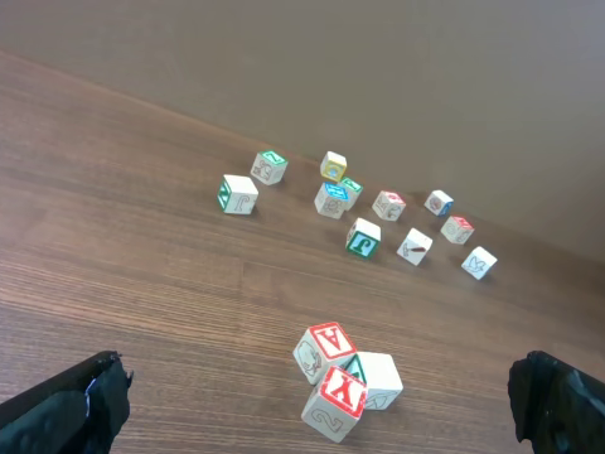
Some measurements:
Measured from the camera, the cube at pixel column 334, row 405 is 25.4 cm away.
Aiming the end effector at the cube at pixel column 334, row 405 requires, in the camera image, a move down.
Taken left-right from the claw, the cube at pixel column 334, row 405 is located 0.6 cm to the right.
